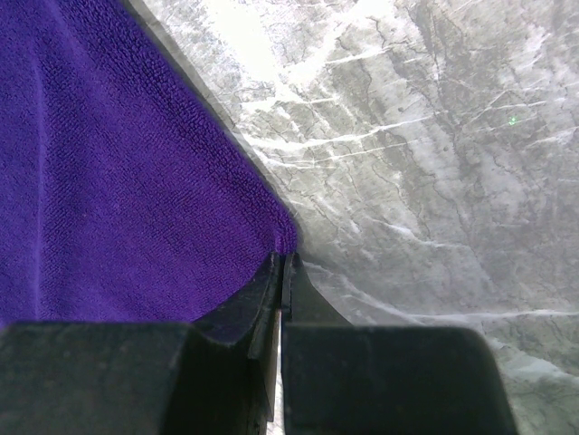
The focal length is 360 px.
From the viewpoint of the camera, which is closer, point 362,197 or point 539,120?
point 539,120

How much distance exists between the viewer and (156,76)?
0.131 metres

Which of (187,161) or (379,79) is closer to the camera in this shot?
(379,79)

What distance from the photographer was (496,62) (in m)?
0.099

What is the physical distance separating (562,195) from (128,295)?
0.192m

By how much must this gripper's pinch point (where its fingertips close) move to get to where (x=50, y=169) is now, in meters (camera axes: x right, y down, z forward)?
(-0.106, -0.039, 0.009)

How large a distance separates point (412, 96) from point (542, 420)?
0.467 ft

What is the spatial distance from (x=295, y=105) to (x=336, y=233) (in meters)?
0.050

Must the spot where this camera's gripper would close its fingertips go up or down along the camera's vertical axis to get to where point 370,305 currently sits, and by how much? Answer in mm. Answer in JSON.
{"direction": "down", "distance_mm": 19}

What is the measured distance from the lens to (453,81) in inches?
4.12

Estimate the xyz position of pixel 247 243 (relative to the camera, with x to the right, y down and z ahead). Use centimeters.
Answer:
(-2.1, 1.2, 15.2)

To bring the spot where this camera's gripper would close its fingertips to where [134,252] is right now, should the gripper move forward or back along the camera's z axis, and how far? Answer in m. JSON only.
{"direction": "forward", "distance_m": 0.022}

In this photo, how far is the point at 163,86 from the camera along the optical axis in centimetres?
13.2

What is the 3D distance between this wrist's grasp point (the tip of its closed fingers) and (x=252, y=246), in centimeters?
1.5

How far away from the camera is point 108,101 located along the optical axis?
13.9cm

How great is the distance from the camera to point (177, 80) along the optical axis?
13.0cm

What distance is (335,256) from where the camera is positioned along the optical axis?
0.144 meters

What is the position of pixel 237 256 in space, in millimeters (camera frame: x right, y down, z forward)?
(-26, 18, 157)

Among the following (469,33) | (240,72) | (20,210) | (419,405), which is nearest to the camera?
(419,405)

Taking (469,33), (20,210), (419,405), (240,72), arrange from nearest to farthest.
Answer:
(419,405) < (469,33) < (240,72) < (20,210)

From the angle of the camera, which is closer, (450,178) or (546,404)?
(450,178)

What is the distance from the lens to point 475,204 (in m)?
0.118

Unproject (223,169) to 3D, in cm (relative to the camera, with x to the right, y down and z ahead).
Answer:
(-2.9, -1.8, 13.9)

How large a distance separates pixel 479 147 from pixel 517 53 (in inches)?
1.06

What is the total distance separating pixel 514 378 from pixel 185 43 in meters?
0.180

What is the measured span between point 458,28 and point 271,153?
0.071 meters

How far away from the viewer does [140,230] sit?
0.538 ft
